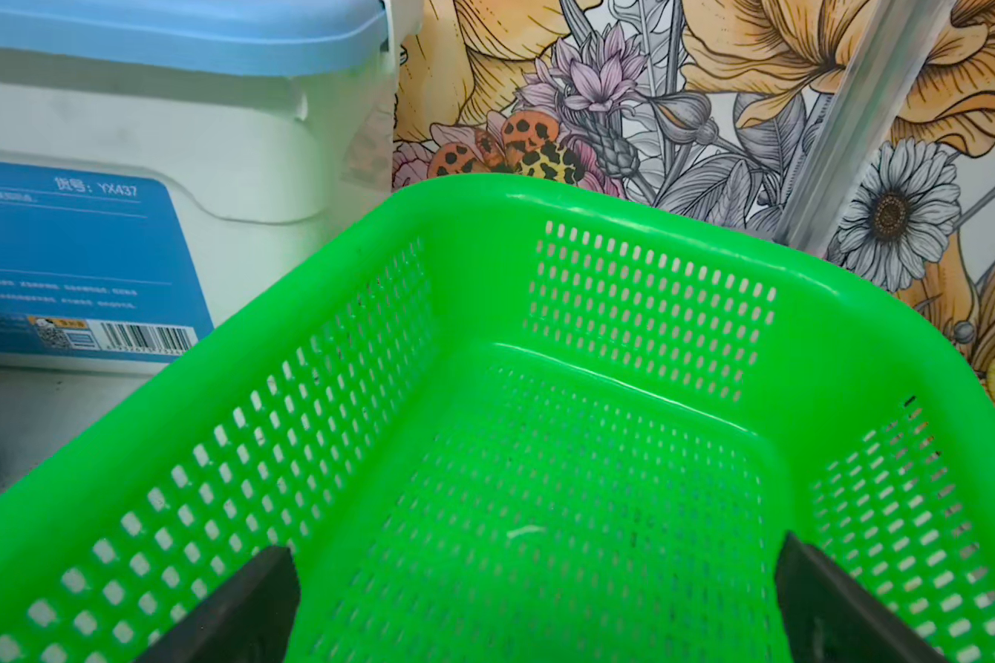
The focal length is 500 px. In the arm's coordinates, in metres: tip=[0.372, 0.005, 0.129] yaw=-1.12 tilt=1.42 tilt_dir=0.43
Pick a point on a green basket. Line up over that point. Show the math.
Green basket: pixel (534, 414)
Spot straight below the gripper: below the image
Offset right in the image ≈ 0.009 m
Offset up in the image ≈ 0.134 m
Image right, in the arm's axes = (cos(yaw), sin(yaw)) = (cos(-1.12), sin(-1.12)) = (0.436, -0.900)
Image up, in the arm's axes = (-sin(yaw), cos(yaw)) = (0.900, 0.436)
Move = offset right * image right + offset up * image up = 0.009 * (0.436, -0.900) + 0.134 * (0.900, 0.436) = (0.125, 0.050) m
New position = tip + move = (0.372, 0.005) + (0.125, 0.050) = (0.497, 0.055) m
Length of the move = sqrt(0.125^2 + 0.050^2) = 0.135 m
Already lined up (within 0.02 m)? 0.135 >= 0.02, so no
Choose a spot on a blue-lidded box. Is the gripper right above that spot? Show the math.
Blue-lidded box: pixel (118, 77)
Spot straight below the gripper: below the image
Offset right in the image ≈ -0.147 m
Offset up in the image ≈ 0.123 m
Image right, in the arm's axes = (cos(yaw), sin(yaw)) = (cos(-1.12), sin(-1.12)) = (0.436, -0.900)
Image up, in the arm's axes = (-sin(yaw), cos(yaw)) = (0.900, 0.436)
Move = offset right * image right + offset up * image up = -0.147 * (0.436, -0.900) + 0.123 * (0.900, 0.436) = (0.047, 0.186) m
New position = tip + move = (0.372, 0.005) + (0.047, 0.186) = (0.419, 0.191) m
Length of the move = sqrt(0.047^2 + 0.186^2) = 0.192 m
Lined up (within 0.02 m)? 0.192 >= 0.02, so no
